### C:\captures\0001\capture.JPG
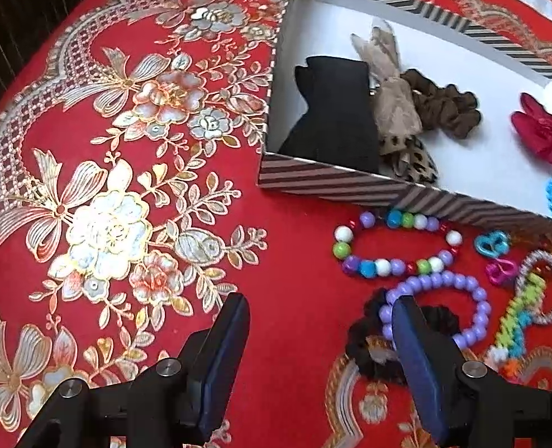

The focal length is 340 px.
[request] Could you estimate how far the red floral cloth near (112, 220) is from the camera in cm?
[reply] about 18.2 cm
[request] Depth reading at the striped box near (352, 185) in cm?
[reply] about 17.9 cm
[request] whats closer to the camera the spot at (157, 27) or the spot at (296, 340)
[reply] the spot at (296, 340)
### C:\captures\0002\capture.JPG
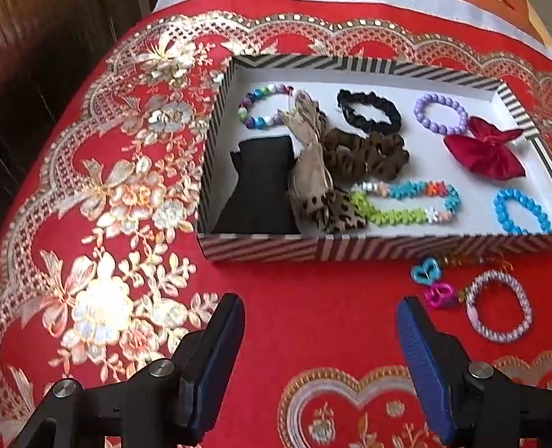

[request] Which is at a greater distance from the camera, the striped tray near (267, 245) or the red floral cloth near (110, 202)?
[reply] the red floral cloth
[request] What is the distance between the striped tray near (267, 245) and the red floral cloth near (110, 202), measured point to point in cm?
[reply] about 15.5 cm
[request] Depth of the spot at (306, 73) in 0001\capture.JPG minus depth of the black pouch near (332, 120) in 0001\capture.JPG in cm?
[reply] about 4.2 cm
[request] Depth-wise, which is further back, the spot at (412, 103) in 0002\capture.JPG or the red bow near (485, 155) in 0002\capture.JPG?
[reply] the spot at (412, 103) in 0002\capture.JPG
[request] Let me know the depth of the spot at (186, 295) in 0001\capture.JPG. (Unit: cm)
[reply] about 17.2 cm
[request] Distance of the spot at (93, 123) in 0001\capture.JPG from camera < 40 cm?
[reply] yes
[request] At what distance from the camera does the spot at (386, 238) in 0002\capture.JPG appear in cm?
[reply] about 21.3 cm
